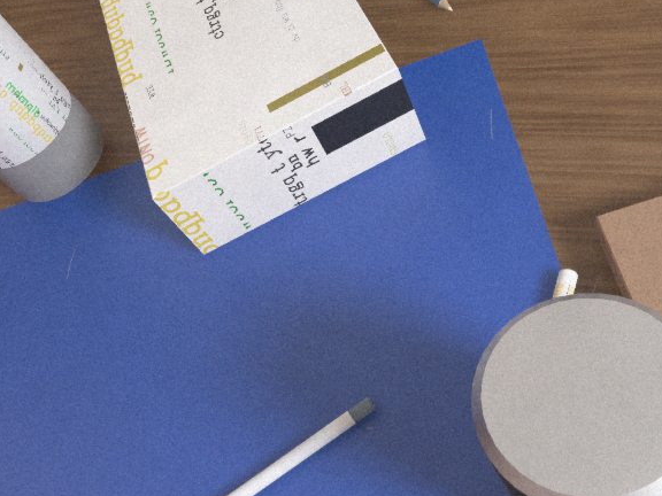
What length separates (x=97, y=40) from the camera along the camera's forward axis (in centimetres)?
63.5

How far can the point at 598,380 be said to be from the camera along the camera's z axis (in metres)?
0.251

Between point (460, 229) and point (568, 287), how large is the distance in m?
0.071

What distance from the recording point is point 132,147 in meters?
0.555

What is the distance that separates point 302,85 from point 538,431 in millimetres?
250

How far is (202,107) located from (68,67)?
22.9cm

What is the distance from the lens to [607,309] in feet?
0.860

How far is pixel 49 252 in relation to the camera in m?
0.529

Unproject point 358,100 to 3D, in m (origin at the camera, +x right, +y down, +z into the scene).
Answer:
(0.014, -0.079, 0.427)

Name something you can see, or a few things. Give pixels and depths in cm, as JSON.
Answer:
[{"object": "can", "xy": [598, 421], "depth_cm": 24.5}, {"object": "pen", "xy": [275, 471], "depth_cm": 38.6}, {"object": "box", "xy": [252, 91], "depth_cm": 44.8}]

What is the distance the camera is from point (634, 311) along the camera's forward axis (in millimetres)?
259

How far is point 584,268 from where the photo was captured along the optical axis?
39.3 cm

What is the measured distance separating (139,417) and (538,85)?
292 millimetres

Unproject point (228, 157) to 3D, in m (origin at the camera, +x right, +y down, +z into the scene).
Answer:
(-0.055, -0.048, 0.428)

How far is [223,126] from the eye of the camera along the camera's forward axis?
441mm
